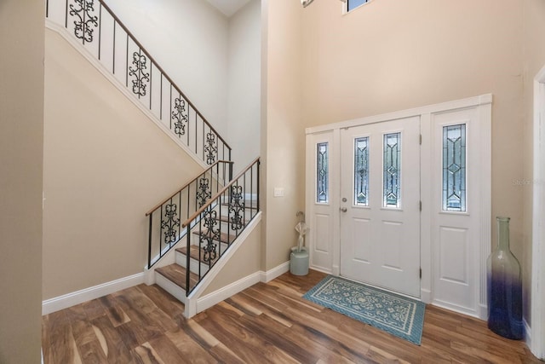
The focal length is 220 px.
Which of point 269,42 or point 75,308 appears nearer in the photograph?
point 75,308

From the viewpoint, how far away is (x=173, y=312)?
2.27 m

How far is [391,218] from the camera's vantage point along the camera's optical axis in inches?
107

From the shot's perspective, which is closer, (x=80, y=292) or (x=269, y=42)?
(x=80, y=292)

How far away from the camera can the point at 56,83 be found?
231 cm

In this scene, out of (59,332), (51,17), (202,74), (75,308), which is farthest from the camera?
(202,74)

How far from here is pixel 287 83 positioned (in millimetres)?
3338

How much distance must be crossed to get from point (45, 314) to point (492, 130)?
15.8 feet

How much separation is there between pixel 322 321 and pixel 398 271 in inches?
47.3

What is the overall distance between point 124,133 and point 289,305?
292 cm

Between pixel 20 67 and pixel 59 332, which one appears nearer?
pixel 20 67

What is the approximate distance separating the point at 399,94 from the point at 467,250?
189 cm

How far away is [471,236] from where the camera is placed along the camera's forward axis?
2.22m

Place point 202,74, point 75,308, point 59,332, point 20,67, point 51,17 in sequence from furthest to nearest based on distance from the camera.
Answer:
point 202,74, point 51,17, point 75,308, point 59,332, point 20,67

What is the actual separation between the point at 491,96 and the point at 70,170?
4447 millimetres

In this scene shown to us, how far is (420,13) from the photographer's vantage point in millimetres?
2545

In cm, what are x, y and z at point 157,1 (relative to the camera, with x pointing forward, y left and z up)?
(387, 206, 322)

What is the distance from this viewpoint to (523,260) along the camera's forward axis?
195 centimetres

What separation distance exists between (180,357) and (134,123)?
2699 mm

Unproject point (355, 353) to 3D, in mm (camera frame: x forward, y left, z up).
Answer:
(1740, -666, -1373)

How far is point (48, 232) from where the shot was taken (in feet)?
7.39

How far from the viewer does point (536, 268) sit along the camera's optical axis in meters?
1.71

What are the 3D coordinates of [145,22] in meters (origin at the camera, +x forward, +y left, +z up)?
(3.75, 2.20, 2.76)
